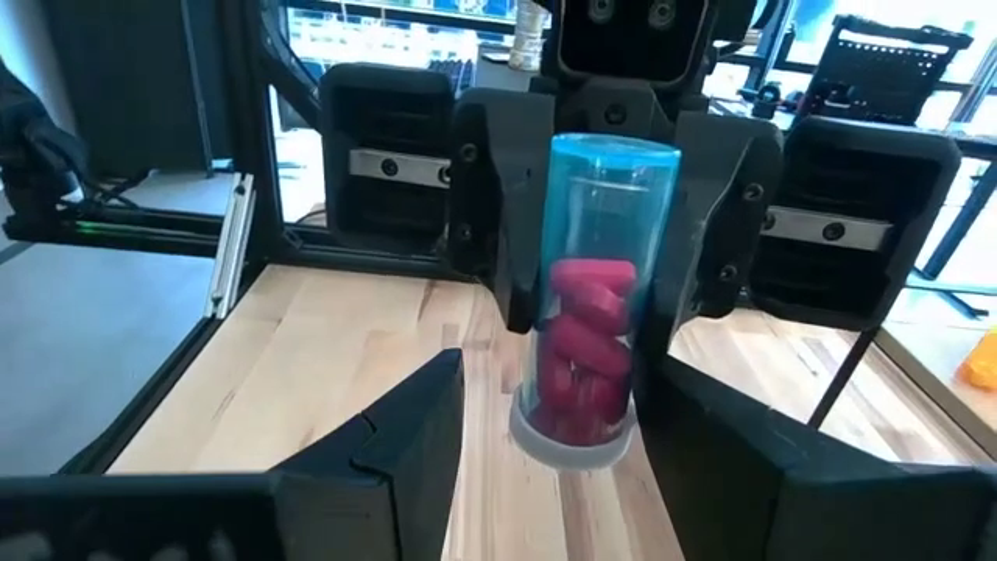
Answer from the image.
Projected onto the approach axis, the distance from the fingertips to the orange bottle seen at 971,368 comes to 17 centimeters.
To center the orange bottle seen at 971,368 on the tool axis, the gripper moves 27 centimeters to the right and 10 centimeters down.
